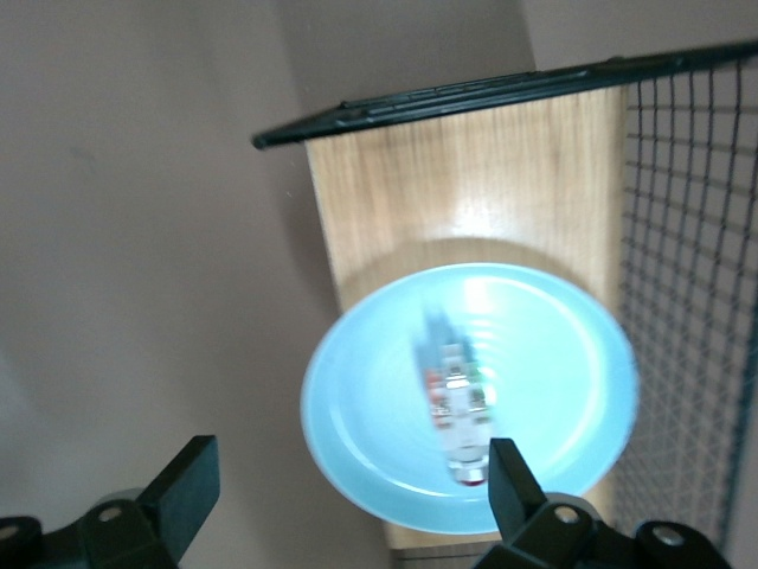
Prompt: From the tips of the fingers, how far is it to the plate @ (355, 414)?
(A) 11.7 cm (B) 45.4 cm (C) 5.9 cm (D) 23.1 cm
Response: (A)

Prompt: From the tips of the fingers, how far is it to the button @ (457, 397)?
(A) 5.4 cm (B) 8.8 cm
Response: (B)

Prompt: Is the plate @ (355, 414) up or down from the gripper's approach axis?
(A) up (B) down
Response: (B)

